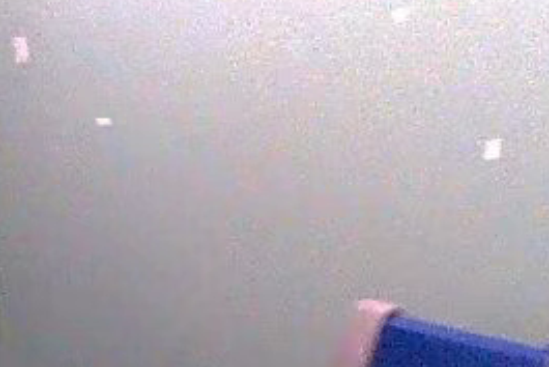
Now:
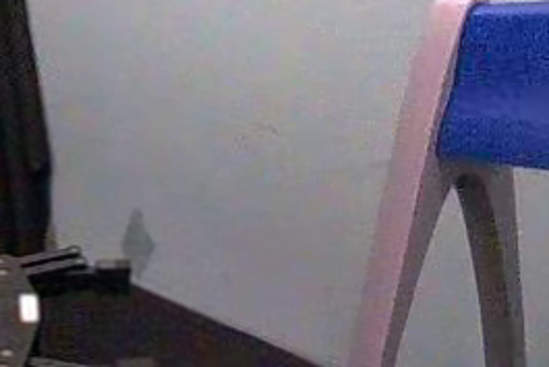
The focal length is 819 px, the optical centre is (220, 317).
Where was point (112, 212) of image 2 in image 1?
out of view
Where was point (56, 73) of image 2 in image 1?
[7, 252]
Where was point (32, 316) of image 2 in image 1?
out of view
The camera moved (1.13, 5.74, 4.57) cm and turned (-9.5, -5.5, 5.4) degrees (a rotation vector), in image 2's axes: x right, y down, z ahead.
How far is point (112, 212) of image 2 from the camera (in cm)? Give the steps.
Same point in image 1: out of view, so can't triangulate
Estimated depth ≈ 89.3 cm
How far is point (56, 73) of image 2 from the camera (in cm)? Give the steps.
Same point in image 1: (7, 252)
Lens distortion: small
Corrected for the turn = (7, 252) rotated by (9.5, 5.5, -5.4) degrees = (73, 132)
Parallax in y = 132 − 73 = 59 px
Pixels from centre = 132 − 317 = -185 px
Depth = (focal length × move down − pixels from centre × move ahead) / parallax = (819 × 5.74 − (-185) × 4.57) / 59 = (4701.06 − (-845.45)) / 59 = 5546.51 / 59 = 94.0 cm
